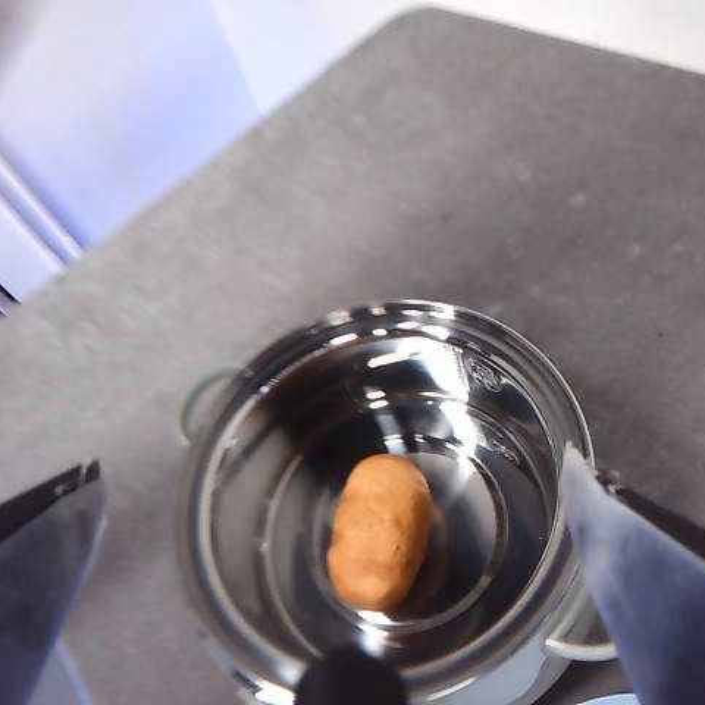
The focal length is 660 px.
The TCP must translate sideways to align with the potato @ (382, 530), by 2.5 centimeters right.
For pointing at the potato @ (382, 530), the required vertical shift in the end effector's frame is down.
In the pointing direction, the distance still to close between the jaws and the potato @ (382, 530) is 19.8 centimeters.
